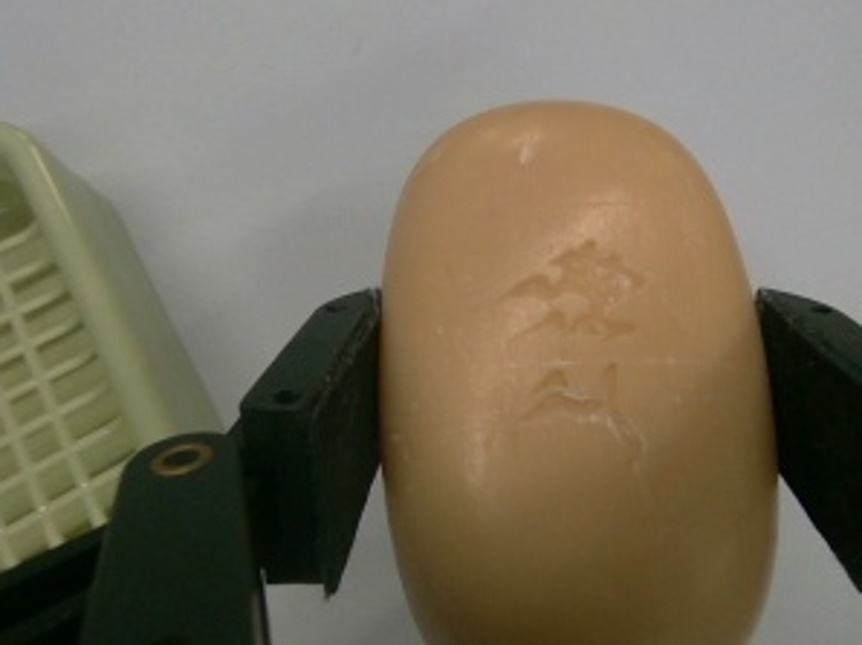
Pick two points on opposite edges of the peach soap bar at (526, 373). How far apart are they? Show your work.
True size ≈ 5.3 cm
Edges: (383, 373), (765, 373)
Size in pixels = 765 - 383 = 382 px
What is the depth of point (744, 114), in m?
0.204
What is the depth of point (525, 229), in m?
0.086
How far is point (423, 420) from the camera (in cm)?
8.1
